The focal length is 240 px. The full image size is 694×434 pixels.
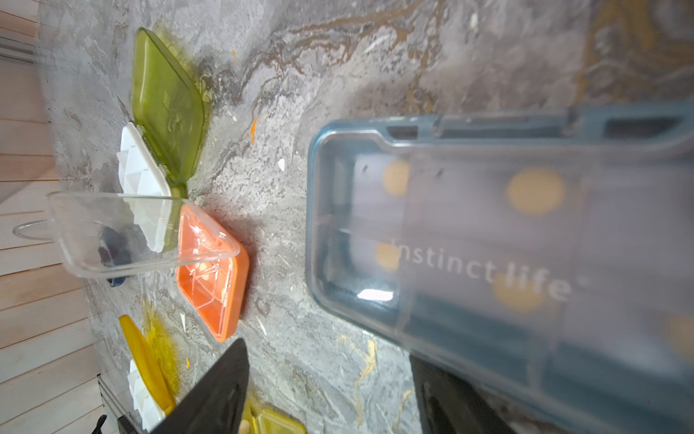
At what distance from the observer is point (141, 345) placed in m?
0.268

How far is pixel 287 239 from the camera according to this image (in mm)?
136

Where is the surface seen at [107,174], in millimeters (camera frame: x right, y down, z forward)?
(-297, -48, 319)

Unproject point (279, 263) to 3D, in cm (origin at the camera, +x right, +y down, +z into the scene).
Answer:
(-3.1, 2.7, 14.2)

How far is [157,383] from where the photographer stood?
0.913ft

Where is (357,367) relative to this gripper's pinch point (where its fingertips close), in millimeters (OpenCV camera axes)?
(11, 20, 24)

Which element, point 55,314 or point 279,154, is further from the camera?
point 55,314

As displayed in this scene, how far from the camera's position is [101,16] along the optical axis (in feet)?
0.844

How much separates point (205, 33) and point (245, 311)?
6.81 inches

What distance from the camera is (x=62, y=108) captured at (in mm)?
428

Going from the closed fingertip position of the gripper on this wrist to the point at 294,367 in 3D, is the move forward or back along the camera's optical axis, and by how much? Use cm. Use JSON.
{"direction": "forward", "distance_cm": 5.2}

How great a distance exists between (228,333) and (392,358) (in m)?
0.108

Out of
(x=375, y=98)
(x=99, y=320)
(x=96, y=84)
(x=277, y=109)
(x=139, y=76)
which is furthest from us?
(x=99, y=320)

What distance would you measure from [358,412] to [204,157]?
0.175 meters

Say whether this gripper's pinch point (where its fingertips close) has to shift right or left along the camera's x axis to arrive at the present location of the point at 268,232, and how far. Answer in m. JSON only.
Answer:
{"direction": "left", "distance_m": 0.039}

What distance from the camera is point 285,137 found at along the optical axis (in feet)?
0.414

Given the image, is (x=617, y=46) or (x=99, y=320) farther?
(x=99, y=320)

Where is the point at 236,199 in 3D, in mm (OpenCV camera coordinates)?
(-63, -9, 158)

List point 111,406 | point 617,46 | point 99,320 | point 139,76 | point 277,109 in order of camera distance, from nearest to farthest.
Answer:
1. point 617,46
2. point 277,109
3. point 139,76
4. point 99,320
5. point 111,406

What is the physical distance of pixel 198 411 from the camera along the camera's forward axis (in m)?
0.062

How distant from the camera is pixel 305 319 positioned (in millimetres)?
136

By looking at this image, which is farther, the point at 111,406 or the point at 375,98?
the point at 111,406

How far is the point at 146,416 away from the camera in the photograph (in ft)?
0.936

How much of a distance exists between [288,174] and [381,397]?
0.110 metres

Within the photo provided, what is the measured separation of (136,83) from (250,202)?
0.154 meters

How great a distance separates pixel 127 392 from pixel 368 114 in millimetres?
602

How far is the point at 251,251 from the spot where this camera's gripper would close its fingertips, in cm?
8.5
